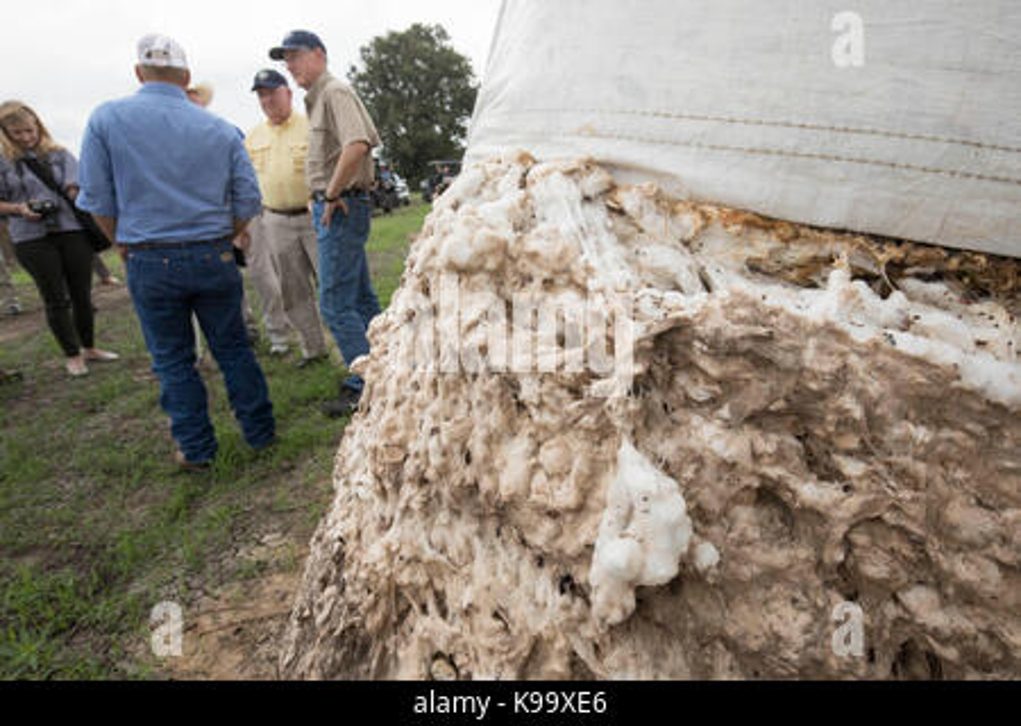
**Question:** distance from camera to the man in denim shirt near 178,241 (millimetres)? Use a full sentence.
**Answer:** The man in denim shirt near 178,241 has a depth from the camera of 2655 millimetres.

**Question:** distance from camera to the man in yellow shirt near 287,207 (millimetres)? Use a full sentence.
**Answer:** The man in yellow shirt near 287,207 has a depth from the camera of 3679 millimetres.

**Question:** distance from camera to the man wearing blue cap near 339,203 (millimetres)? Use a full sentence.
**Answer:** The man wearing blue cap near 339,203 has a depth from the camera of 3027 millimetres.

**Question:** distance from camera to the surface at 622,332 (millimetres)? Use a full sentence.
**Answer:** The surface at 622,332 has a depth from the camera of 1403 millimetres.

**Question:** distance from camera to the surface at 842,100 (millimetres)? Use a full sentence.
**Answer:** The surface at 842,100 has a depth from the camera of 1422 millimetres.

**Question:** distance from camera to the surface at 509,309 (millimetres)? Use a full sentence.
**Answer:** The surface at 509,309 has a depth from the camera of 1569 millimetres.

